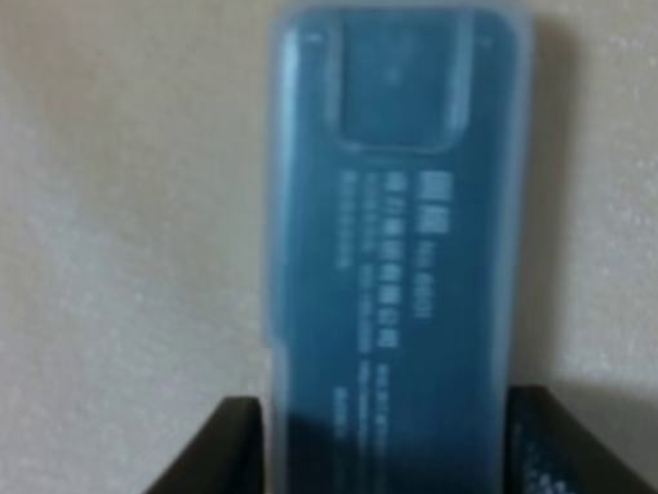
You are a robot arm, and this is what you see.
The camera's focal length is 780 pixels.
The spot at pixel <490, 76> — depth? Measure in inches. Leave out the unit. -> 3.9
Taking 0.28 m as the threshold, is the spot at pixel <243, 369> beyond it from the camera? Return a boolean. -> false
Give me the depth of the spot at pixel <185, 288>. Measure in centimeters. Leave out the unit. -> 12.6
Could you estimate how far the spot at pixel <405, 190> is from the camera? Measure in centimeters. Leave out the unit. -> 10.2
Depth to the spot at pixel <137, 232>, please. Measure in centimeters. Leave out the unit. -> 12.6
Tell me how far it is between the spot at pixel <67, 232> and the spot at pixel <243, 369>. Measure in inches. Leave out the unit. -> 1.4
